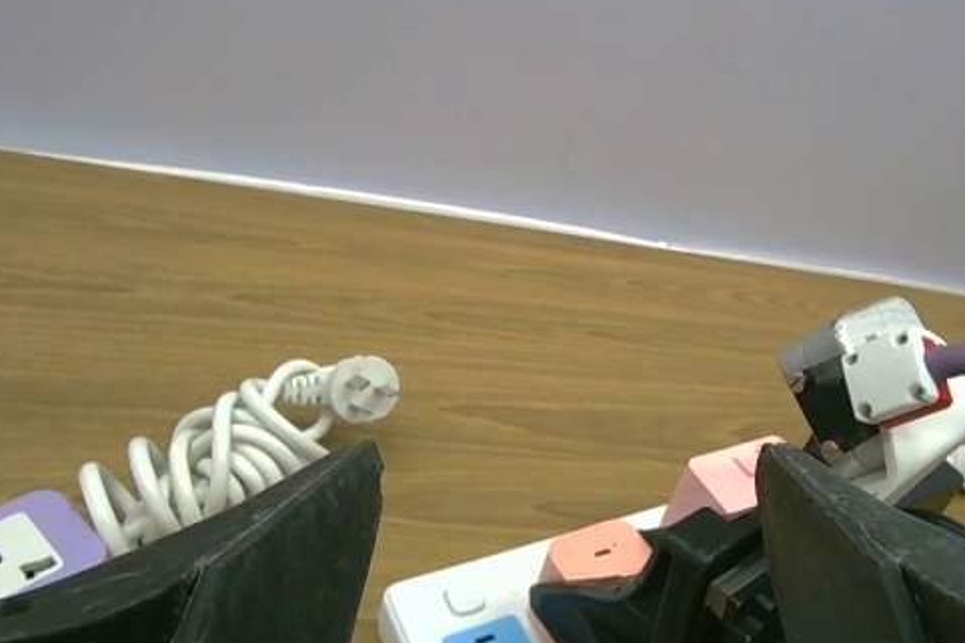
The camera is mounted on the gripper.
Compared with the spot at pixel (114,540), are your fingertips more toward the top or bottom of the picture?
top

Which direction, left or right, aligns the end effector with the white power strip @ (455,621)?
left

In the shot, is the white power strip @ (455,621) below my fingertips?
yes

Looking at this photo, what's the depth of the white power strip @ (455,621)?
30.8 cm

